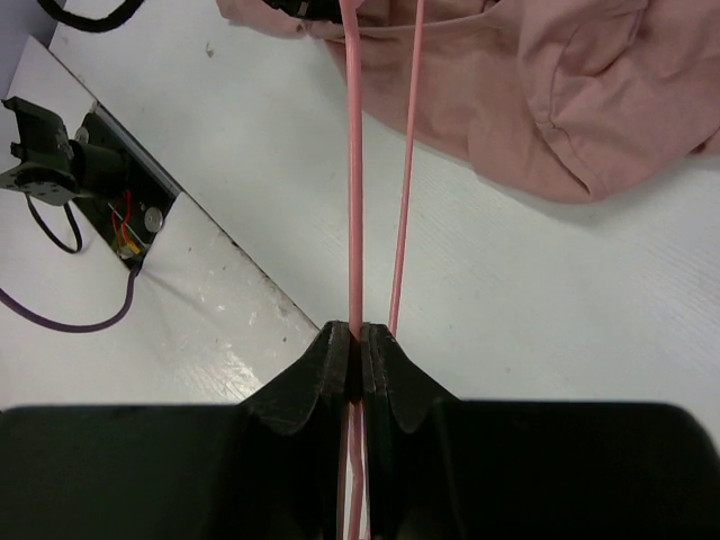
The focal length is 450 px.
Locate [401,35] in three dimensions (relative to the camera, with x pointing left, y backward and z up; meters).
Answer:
(-0.038, -0.368, 0.195)

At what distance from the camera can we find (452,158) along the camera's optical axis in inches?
14.23

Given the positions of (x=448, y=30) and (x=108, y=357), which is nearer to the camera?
(x=448, y=30)

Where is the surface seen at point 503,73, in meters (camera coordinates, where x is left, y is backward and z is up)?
(-0.108, -0.323, 0.143)

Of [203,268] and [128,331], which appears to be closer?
[203,268]

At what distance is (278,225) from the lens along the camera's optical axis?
441 millimetres

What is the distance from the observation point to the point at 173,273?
0.507 m

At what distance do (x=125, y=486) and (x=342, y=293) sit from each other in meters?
0.380

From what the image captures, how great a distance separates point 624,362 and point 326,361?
0.944ft

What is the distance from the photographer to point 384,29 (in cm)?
37.2

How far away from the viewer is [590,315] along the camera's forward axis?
1.041 ft

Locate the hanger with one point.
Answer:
(354, 169)

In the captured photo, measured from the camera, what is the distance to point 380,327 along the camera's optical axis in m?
0.131

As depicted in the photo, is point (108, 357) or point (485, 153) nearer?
point (485, 153)

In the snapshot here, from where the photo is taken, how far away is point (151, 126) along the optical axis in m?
0.523

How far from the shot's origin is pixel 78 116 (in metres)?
0.580

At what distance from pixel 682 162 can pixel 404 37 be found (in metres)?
0.228

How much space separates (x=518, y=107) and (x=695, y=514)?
1.089 ft

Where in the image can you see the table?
(540, 305)

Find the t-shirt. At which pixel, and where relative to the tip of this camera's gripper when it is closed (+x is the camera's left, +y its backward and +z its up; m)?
(563,101), offset (-0.129, -0.124, 0.124)
